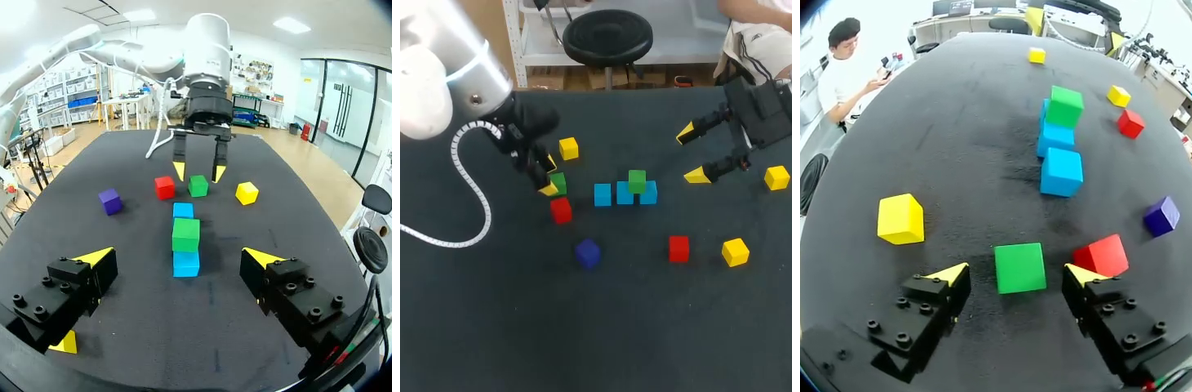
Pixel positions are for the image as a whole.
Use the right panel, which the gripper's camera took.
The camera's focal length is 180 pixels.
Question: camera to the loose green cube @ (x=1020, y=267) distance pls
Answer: About 9.8 centimeters

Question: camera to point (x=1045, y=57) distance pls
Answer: About 32.3 centimeters

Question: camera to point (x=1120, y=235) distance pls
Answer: About 13.7 centimeters

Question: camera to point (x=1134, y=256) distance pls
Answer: About 12.6 centimeters

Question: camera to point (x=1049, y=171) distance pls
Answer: About 13.2 centimeters

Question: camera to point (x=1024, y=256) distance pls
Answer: About 10.1 centimeters

